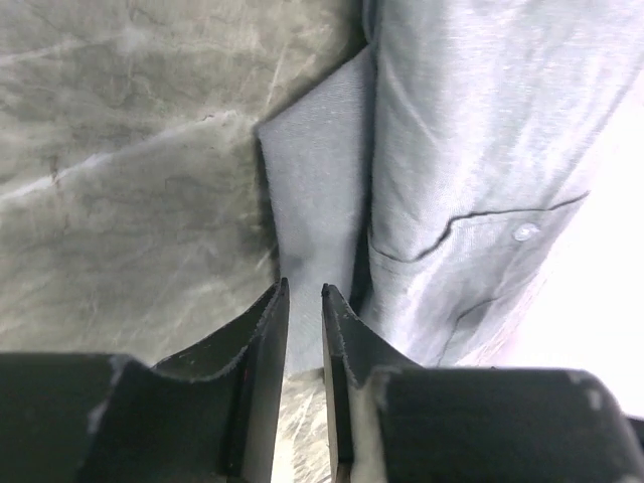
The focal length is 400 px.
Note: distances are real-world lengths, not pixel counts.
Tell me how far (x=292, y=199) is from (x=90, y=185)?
2.60 inches

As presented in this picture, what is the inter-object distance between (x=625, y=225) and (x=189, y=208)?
71.3cm

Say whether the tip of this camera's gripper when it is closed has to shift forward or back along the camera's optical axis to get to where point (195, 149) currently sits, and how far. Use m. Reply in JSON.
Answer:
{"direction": "back", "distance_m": 0.022}

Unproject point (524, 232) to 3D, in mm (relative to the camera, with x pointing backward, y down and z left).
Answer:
(-210, -6, -110)

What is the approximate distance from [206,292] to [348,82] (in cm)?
9.8

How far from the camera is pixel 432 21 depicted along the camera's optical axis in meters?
0.12

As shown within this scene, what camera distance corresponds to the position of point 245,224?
0.515 ft

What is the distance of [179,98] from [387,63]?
6.8 centimetres

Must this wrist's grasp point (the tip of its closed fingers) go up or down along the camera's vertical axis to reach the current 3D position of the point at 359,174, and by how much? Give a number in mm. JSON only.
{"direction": "up", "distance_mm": 45}

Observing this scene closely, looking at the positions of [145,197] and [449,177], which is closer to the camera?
[145,197]

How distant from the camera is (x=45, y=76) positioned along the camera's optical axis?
0.09m

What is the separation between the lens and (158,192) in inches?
4.97

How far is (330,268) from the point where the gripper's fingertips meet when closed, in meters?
0.03

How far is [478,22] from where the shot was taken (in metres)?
0.12

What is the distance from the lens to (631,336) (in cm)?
60.6

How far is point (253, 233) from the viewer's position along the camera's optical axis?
0.16 metres

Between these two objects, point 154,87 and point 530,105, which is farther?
point 530,105

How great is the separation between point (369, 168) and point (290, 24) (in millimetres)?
59

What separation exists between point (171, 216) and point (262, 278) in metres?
0.06

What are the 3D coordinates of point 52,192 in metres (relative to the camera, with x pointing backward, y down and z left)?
(-0.106, -0.014, 0.073)

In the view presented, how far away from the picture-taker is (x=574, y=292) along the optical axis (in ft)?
2.16

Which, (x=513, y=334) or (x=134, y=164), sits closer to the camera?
(x=134, y=164)

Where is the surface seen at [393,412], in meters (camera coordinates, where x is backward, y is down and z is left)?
(-0.031, 0.013, -0.006)

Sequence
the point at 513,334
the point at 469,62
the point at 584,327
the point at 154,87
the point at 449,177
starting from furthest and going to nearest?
the point at 513,334
the point at 584,327
the point at 449,177
the point at 469,62
the point at 154,87

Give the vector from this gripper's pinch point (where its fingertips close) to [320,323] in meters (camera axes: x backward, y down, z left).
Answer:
(-0.045, 0.021, -0.006)

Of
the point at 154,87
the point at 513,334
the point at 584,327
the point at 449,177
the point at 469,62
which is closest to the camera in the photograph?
the point at 154,87

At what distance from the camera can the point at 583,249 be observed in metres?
0.65
